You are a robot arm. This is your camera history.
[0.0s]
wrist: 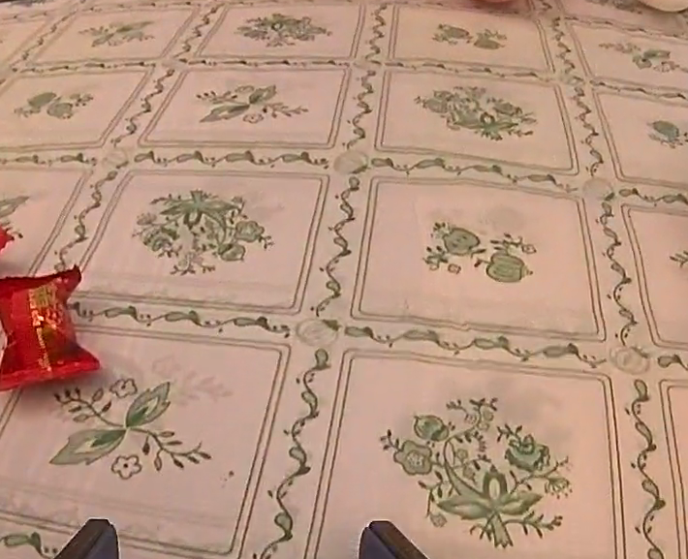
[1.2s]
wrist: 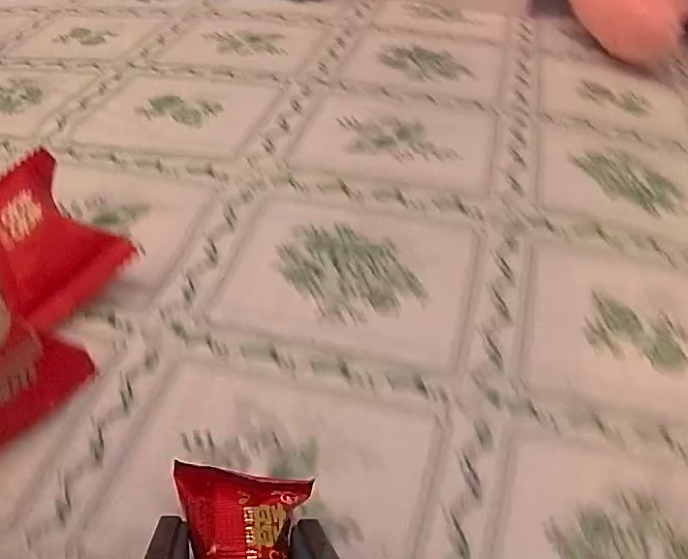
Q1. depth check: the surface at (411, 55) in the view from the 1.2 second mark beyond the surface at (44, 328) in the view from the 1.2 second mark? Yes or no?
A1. yes

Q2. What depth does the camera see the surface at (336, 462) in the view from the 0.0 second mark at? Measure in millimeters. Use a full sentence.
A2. The surface at (336, 462) in the view from the 0.0 second mark has a depth from the camera of 196 mm.

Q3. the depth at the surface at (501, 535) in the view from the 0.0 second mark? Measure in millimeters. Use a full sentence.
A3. Measured from the camera, the surface at (501, 535) in the view from the 0.0 second mark is 180 mm away.

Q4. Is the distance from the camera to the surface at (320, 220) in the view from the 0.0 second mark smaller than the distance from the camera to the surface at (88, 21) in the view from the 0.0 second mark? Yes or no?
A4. yes

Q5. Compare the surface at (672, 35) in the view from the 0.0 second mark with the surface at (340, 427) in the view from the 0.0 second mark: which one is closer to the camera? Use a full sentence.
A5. Between the surface at (672, 35) in the view from the 0.0 second mark and the surface at (340, 427) in the view from the 0.0 second mark, the one closer to the camera is the surface at (340, 427) in the view from the 0.0 second mark.

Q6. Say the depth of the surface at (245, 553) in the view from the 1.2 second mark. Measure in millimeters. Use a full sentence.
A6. Looking through the camera, the surface at (245, 553) in the view from the 1.2 second mark is about 128 mm away.

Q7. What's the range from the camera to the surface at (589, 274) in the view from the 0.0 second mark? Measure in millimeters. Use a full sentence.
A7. The surface at (589, 274) in the view from the 0.0 second mark sits 249 mm from the camera.

